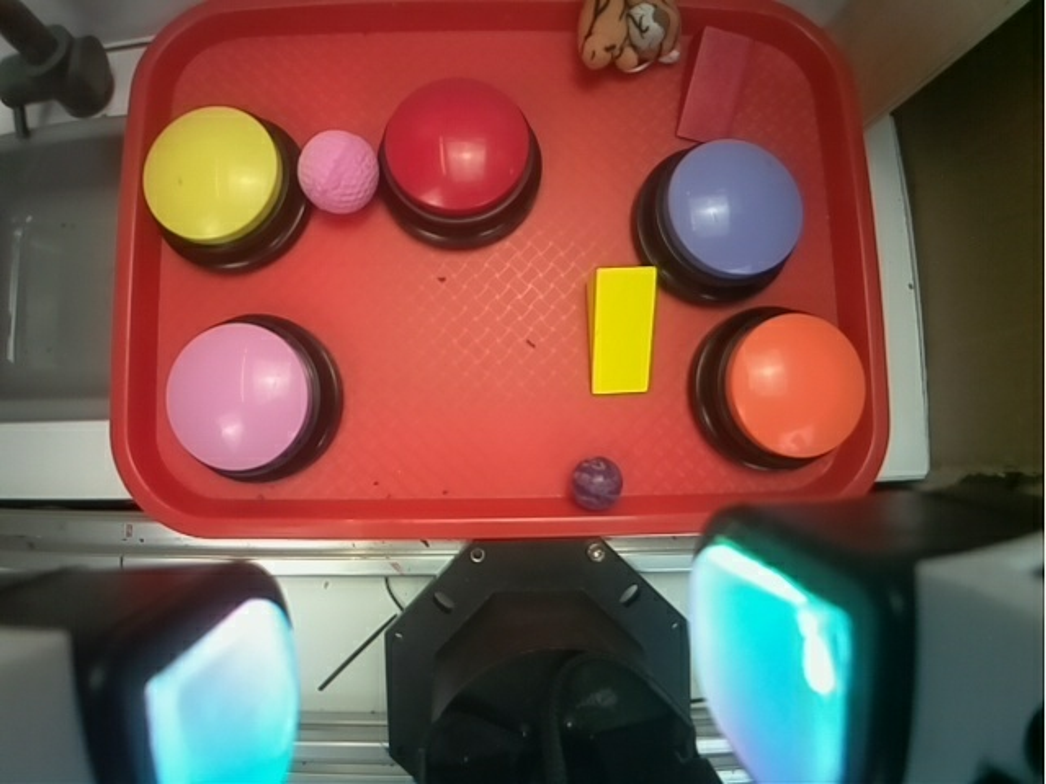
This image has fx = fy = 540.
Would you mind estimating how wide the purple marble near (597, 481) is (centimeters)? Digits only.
2.5
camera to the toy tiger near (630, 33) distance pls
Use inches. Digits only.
11.0
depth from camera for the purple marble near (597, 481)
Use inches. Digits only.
10.6
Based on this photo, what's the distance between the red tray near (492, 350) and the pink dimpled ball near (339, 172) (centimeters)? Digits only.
11.7
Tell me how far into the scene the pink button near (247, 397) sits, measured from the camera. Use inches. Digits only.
9.8
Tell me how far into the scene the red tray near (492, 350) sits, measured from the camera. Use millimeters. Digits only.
289
